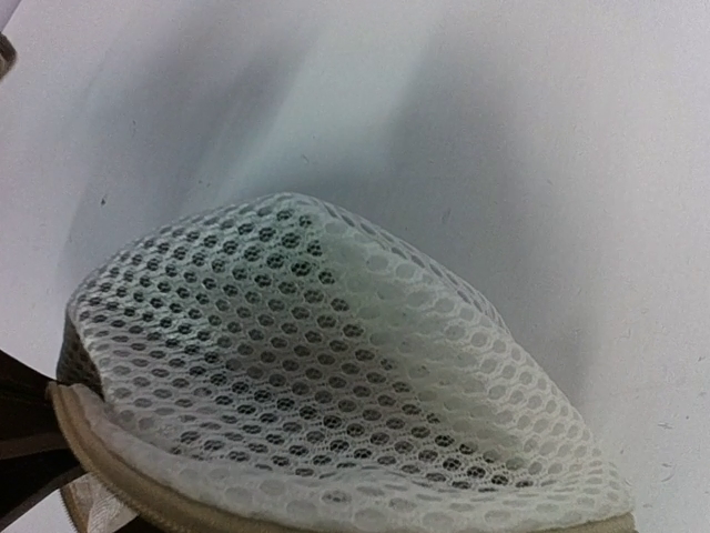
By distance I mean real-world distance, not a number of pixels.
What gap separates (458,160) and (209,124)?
0.107m

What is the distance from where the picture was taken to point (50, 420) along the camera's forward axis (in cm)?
7.5

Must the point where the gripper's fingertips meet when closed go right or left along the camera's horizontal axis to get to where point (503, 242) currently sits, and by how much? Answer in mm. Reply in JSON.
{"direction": "right", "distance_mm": 52}

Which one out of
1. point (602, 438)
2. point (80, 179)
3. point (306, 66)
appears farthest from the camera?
point (80, 179)

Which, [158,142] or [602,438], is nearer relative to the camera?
[602,438]

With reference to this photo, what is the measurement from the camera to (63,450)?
88 millimetres

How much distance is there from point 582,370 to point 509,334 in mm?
31

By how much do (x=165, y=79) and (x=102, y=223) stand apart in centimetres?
8.0

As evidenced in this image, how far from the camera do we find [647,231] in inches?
4.34

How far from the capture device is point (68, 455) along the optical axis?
0.088m

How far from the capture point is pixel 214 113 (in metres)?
0.153

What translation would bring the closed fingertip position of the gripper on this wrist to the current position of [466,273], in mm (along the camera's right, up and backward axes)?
(39, 49, -30)

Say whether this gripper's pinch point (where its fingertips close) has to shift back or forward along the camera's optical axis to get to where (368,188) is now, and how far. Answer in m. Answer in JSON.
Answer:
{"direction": "forward", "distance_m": 0.040}

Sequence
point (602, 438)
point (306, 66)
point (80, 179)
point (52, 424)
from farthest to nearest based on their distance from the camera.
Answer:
point (80, 179) > point (306, 66) > point (602, 438) > point (52, 424)

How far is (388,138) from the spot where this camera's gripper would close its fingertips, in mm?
108

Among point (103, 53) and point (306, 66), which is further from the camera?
point (103, 53)

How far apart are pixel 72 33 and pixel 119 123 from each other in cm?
13.4

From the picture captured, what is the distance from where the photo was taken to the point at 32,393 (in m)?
0.076

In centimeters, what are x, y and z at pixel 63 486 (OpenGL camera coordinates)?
(-9.7, -7.5, -9.0)

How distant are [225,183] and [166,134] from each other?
4.6 cm

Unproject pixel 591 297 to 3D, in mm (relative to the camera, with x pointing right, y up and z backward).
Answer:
(85, -10, -114)

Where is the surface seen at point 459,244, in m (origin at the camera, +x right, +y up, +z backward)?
(0.038, 0.008, -0.126)

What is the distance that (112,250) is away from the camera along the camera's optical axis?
15.9 cm

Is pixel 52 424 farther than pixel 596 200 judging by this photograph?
No

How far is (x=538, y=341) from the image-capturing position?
0.383 ft

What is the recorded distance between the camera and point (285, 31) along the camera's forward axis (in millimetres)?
150

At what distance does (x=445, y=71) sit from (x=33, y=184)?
0.247 m
